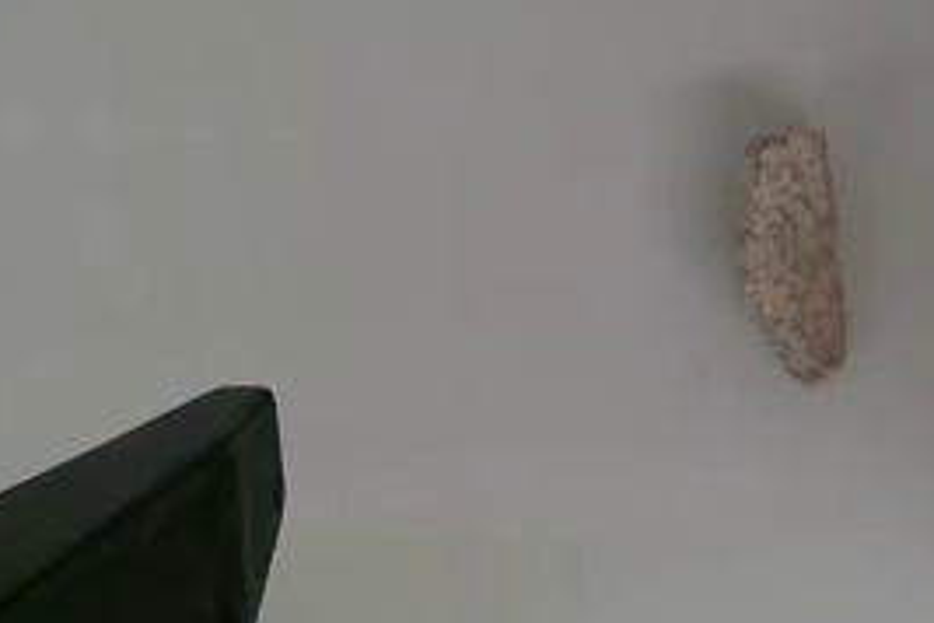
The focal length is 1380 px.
Q: What would a ruler say the rock is, lengthwise?
a) 0.14 m
b) 0.07 m
A: b
Q: Tell me the distance from the viewpoint to the rock.
a) 0.73 m
b) 0.35 m
c) 1.52 m
A: b
